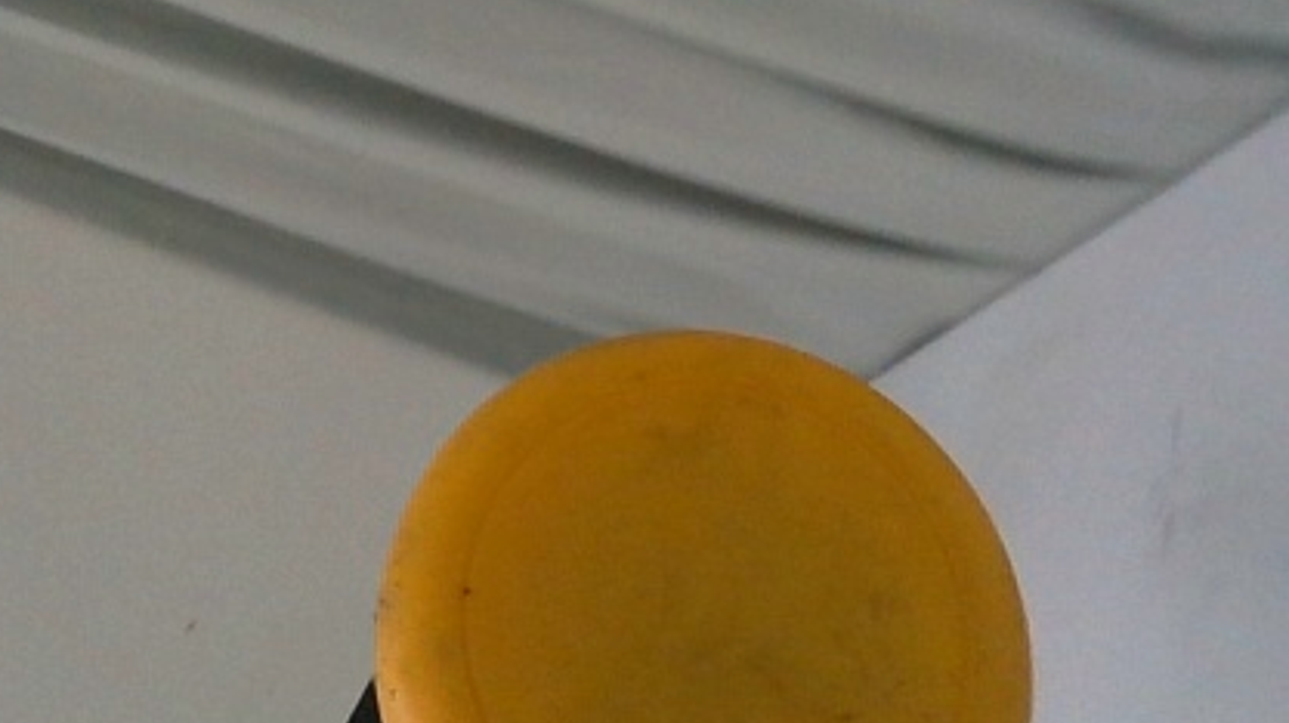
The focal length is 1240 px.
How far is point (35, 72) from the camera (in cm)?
73.7
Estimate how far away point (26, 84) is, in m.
0.757
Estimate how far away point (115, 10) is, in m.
0.652
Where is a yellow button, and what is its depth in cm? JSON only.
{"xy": [700, 641], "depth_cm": 6.7}
